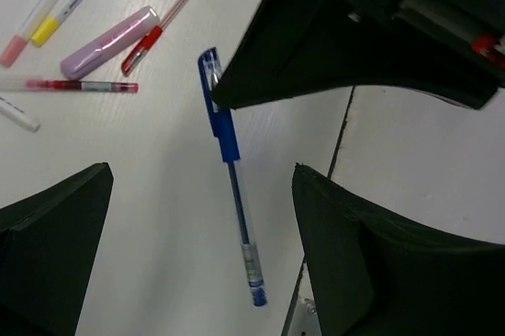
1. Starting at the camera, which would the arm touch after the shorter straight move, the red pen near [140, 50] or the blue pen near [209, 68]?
the blue pen
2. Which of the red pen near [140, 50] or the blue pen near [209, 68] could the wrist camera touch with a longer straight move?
the red pen
